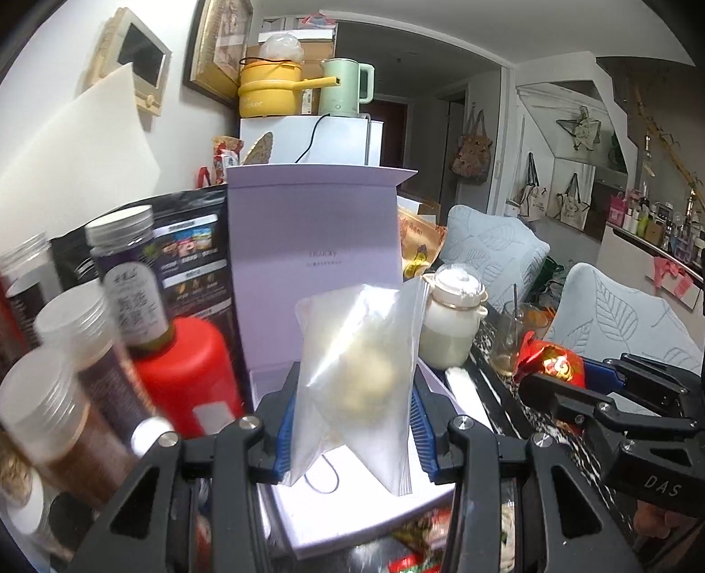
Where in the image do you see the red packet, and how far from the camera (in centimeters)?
(552, 361), 11.8 centimeters

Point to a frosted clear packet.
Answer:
(354, 381)

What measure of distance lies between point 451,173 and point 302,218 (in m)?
2.925

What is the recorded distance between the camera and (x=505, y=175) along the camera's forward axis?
5.471 ft

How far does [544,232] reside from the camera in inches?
76.65

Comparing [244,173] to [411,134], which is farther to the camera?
[411,134]

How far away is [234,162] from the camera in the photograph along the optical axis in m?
0.700

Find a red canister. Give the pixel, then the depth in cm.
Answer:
(183, 377), 18.1 cm

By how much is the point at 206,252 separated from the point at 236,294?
0.061m

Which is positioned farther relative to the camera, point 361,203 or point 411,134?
point 411,134

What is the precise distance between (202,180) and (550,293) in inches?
87.27

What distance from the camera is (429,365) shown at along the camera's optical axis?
0.418 metres

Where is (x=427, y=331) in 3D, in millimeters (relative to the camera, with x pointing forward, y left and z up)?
(400, -112, -67)

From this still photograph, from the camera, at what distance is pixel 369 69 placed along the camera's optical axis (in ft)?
2.646

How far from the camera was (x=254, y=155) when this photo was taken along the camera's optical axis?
0.494m

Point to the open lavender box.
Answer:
[273,386]

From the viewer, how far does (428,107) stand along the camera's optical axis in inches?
114.52

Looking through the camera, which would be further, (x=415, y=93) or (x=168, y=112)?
(x=415, y=93)

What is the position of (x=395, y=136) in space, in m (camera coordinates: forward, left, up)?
(3.453, -0.597, 2.124)

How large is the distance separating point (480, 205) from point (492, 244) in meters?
1.527

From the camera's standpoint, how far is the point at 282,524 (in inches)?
6.15
